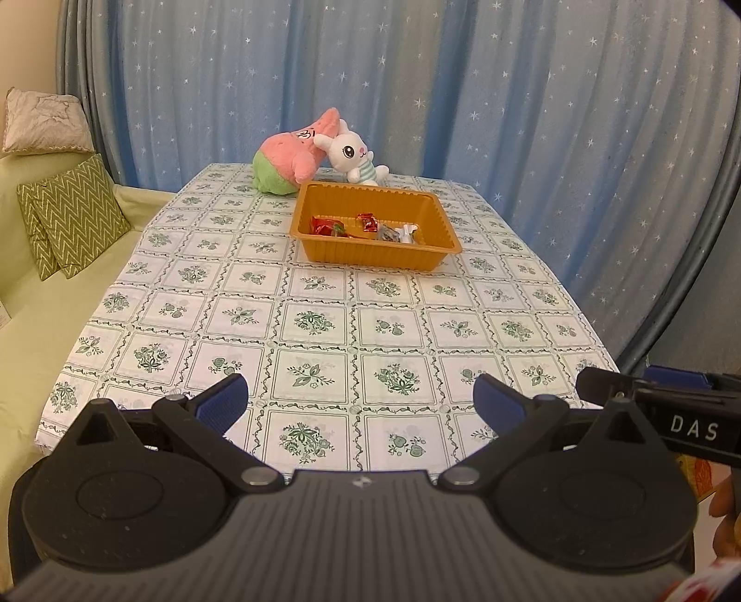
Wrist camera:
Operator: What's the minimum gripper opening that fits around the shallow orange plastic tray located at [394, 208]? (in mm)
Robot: 272 mm
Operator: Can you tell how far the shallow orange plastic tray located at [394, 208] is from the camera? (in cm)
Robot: 68.5 cm
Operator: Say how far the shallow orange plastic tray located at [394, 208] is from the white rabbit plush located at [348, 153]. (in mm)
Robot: 177 mm
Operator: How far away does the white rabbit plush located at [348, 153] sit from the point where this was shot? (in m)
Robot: 0.732 m
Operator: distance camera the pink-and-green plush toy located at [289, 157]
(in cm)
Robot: 68.9 cm
